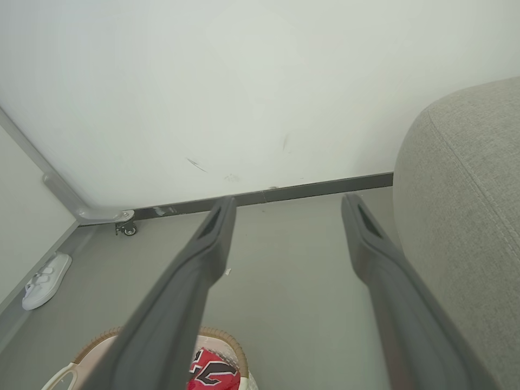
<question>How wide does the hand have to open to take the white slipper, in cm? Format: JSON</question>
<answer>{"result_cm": 7.4}</answer>
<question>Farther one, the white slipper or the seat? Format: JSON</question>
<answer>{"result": "white slipper"}</answer>
